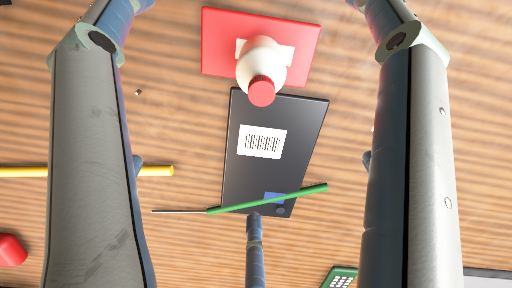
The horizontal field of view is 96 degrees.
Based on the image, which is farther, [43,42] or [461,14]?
[43,42]

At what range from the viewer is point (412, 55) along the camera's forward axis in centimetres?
5.9

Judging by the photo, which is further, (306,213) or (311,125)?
(306,213)

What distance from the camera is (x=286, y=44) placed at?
0.359 metres

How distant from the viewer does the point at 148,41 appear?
0.368 m

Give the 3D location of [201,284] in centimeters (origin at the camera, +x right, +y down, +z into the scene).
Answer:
(-19.2, 49.5, 81.9)

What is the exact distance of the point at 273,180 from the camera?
52.0 centimetres

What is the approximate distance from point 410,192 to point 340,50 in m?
0.384

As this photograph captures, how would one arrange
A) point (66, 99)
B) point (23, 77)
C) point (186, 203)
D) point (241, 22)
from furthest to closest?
1. point (186, 203)
2. point (23, 77)
3. point (241, 22)
4. point (66, 99)

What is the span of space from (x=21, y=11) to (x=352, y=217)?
0.762 m

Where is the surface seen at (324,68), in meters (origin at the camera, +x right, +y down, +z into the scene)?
(0.115, -0.127, 0.390)

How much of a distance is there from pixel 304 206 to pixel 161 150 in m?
0.364

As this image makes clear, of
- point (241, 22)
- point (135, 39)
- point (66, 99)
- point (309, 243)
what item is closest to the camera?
point (66, 99)

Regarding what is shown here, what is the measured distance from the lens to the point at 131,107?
433 millimetres

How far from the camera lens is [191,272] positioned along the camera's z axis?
0.773m

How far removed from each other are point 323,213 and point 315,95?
0.329 meters

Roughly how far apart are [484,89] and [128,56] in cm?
61.3

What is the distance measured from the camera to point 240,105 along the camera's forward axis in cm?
41.7

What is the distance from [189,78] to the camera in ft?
1.316

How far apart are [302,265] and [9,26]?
0.866 meters

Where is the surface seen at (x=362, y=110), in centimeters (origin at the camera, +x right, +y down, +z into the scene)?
(19.8, -6.2, 43.3)

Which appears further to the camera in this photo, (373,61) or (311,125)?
(311,125)

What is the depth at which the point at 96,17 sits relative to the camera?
0.233 feet
